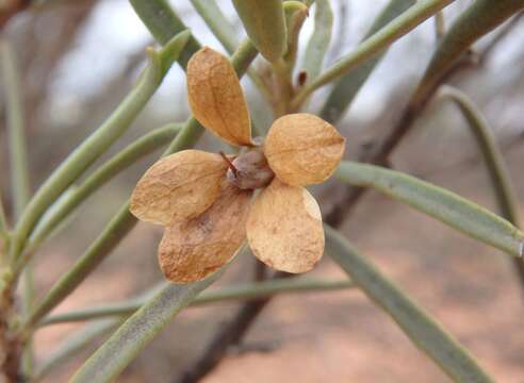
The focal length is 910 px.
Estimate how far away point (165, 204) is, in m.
0.11
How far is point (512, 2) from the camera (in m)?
0.11
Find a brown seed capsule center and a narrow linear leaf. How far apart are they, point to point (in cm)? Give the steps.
Brown seed capsule center: at (249, 170), depth ≈ 11.1 cm
Narrow linear leaf: at (208, 297), depth ≈ 15.6 cm
Gap across the image ≈ 2.2 cm
Depth gap = 15.6 - 11.1 = 4.5 cm
Total distance = √(gap across the image² + depth gap²) = √(2.2² + 4.5²) = 5.0 cm
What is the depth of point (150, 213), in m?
0.11
